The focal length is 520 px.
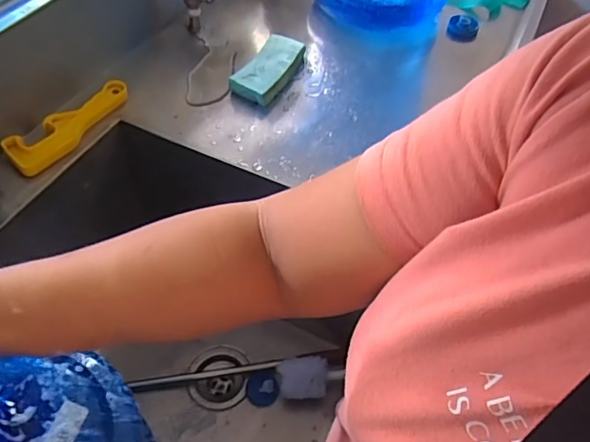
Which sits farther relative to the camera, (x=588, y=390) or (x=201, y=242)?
(x=201, y=242)

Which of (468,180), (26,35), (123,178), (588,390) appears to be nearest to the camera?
(588,390)

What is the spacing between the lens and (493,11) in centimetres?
98.9

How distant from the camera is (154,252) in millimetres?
343

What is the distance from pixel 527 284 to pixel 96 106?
27.52 inches

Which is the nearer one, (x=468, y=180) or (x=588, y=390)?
(x=588, y=390)

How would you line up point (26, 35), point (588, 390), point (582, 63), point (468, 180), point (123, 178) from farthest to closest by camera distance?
point (123, 178)
point (26, 35)
point (468, 180)
point (582, 63)
point (588, 390)

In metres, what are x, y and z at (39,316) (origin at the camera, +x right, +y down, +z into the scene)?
(-0.161, 0.060, 0.330)

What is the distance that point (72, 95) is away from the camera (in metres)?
0.802

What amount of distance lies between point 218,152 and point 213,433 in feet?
1.543

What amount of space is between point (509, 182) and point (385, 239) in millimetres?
76

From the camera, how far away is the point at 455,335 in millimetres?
229

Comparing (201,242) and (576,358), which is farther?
(201,242)

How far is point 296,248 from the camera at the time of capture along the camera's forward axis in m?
0.325

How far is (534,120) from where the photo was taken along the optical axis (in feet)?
0.731

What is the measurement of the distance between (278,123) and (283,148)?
60 millimetres

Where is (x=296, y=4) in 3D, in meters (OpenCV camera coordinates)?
(0.003, -0.443, 1.053)

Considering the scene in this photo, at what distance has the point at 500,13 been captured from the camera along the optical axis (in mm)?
1010

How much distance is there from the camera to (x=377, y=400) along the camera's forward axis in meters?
0.262

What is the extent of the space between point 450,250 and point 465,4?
0.913 meters

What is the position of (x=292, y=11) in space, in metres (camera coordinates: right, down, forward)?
(-0.006, -0.430, 1.059)

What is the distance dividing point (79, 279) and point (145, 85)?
58.5 centimetres

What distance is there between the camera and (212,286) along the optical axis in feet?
1.088
